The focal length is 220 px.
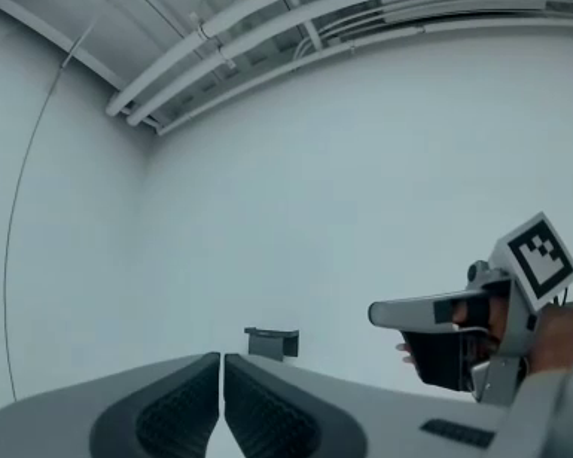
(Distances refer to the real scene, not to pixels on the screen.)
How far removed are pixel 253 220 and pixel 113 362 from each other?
4.121 feet

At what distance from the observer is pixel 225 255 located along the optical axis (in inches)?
40.79

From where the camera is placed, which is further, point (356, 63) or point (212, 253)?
point (356, 63)

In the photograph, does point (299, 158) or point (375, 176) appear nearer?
point (375, 176)

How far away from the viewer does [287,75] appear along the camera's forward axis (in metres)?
1.366

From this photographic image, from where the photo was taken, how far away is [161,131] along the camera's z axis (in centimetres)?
156.0

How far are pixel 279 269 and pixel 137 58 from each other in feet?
6.117

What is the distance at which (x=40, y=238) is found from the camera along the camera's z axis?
73.6 cm

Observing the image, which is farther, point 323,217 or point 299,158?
point 299,158

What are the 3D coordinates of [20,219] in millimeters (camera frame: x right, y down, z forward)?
(-1335, -82, 635)

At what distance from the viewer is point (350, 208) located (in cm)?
91.8

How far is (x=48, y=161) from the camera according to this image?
820mm

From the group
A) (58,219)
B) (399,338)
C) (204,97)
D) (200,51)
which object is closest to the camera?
(399,338)

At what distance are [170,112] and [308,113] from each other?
1338 millimetres

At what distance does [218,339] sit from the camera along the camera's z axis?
0.886 meters

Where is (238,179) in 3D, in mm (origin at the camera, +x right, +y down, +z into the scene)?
(-247, -272, 1181)

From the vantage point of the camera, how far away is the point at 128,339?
104.6cm

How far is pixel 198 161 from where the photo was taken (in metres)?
1.366

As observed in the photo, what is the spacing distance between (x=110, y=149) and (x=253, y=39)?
1.225m

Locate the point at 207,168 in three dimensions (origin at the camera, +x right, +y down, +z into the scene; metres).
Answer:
(-0.471, -0.383, 1.308)

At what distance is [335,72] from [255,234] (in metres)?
1.063

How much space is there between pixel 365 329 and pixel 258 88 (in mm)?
1527

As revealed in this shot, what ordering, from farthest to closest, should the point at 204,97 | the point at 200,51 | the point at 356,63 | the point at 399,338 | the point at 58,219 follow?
1. the point at 204,97
2. the point at 200,51
3. the point at 356,63
4. the point at 58,219
5. the point at 399,338
